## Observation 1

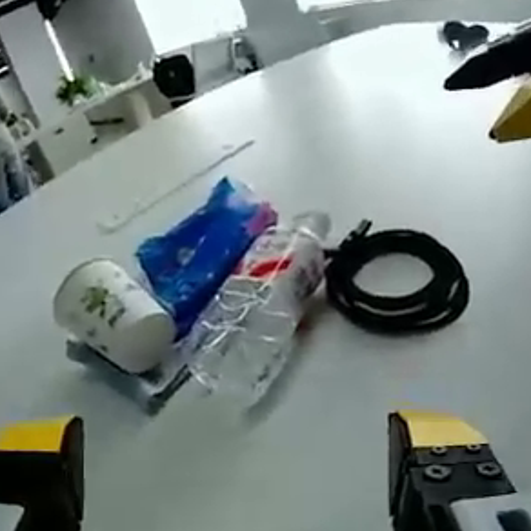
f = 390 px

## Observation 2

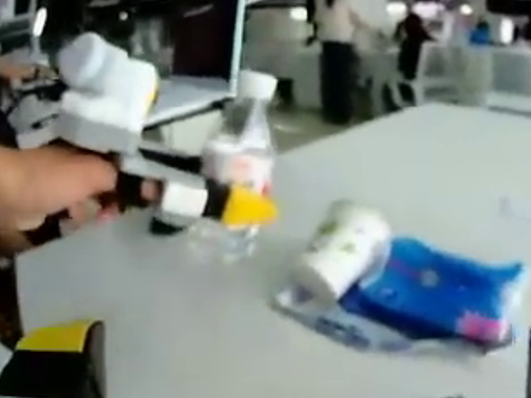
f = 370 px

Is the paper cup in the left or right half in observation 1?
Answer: left
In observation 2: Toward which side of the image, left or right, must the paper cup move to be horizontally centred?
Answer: left
